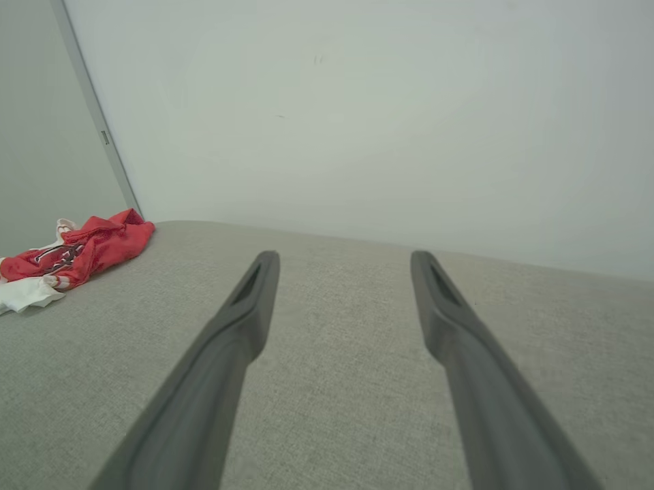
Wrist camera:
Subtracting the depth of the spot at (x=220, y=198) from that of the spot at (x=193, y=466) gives -0.810 m.
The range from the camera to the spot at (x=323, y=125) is 0.630 m.
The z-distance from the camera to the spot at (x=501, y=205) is 0.536 m.
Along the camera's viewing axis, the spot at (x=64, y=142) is 0.863 m out.
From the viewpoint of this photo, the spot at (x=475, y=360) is 0.069 m away.
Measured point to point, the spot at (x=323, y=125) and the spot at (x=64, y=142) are 0.713 m apart.
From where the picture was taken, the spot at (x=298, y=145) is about 0.676 m away.
